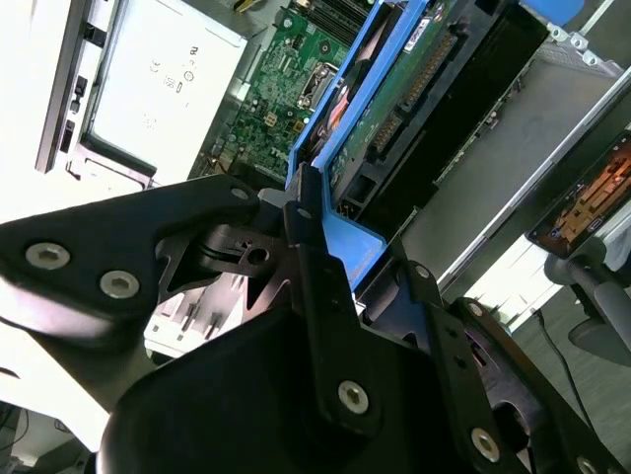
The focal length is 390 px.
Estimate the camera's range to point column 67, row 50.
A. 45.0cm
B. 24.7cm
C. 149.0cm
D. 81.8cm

B

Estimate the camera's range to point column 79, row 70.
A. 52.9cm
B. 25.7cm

B

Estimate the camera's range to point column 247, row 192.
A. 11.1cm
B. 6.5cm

A

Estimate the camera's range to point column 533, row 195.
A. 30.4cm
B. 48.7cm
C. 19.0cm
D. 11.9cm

A

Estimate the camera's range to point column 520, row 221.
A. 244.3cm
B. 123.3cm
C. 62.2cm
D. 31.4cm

D

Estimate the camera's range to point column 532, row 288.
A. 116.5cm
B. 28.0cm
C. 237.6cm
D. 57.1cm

D

